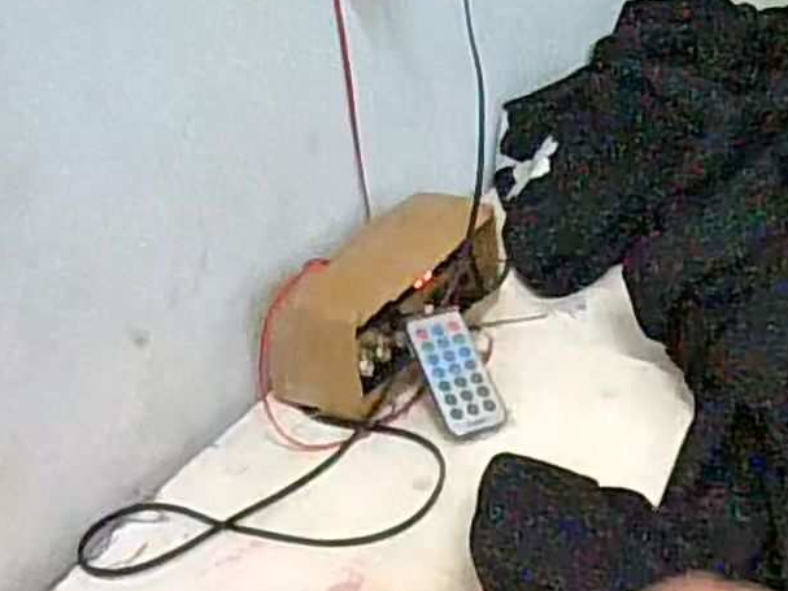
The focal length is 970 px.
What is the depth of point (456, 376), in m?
0.609
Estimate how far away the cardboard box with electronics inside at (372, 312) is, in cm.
66.3
